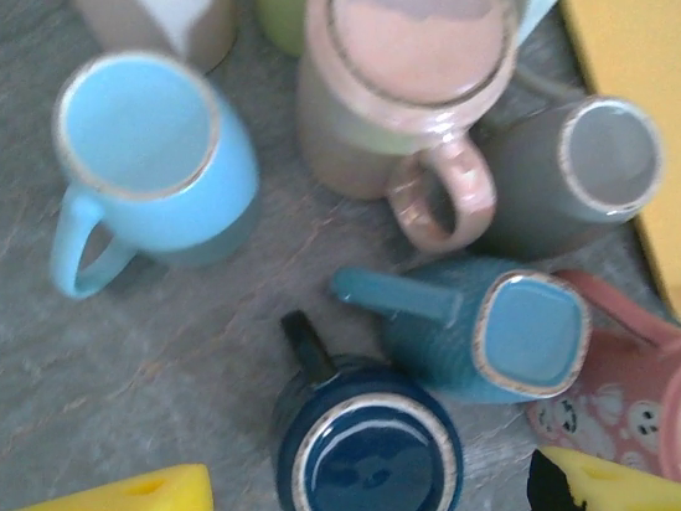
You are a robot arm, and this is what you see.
Is the pale blue ceramic mug seen at (483, 329) over 1 inch across? Return a boolean.
Answer: True
Going by the photo, to move the pink mug seen at (664, 401) to where the pale blue ceramic mug seen at (483, 329) is, would you go right or left?
Answer: Left
For horizontal centring in the photo, must the handle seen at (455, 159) travel left or right?
Answer: Left
